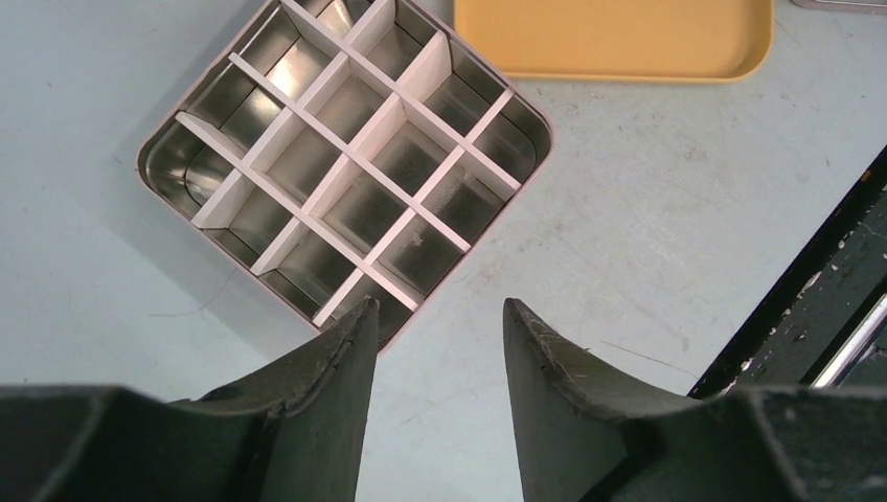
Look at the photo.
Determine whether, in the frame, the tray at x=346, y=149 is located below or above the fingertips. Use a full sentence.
The tray at x=346, y=149 appears above the fingertips in the frame.
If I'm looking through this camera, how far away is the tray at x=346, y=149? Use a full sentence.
The depth of the tray at x=346, y=149 is 0.259 metres.
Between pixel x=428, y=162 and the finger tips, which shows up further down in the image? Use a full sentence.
In the image, the finger tips appear further down.
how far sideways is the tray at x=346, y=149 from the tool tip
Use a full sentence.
For the fingers to line up with the tray at x=346, y=149, the hand should shift 0.055 metres left.
